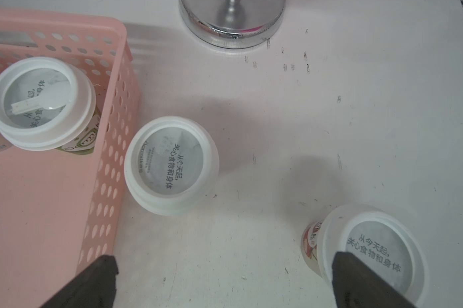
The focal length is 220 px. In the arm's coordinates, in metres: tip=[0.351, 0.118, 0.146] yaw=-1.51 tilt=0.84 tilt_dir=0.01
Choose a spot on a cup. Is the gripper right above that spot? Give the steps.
Cup: at (171, 166)
Where the gripper would land: (205, 243)
Offset right in the picture: about -0.029 m
Offset up in the picture: about 0.053 m
Picture right, in the arm's axes = (cos(yaw), sin(yaw)) = (cos(-1.51), sin(-1.51)) = (0.061, -0.998)
Picture up, in the arm's axes = (-sin(yaw), cos(yaw)) = (0.998, 0.061)
Move = offset right * picture right + offset up * picture up = -0.029 * (0.061, -0.998) + 0.053 * (0.998, 0.061) = (0.051, 0.032) m
Target = tip + move = (0.351, 0.118) + (0.051, 0.032) = (0.402, 0.150) m
Length of the move = sqrt(0.051^2 + 0.032^2) = 0.060 m
Lined up (within 0.02 m)? 0.060 >= 0.02, so no
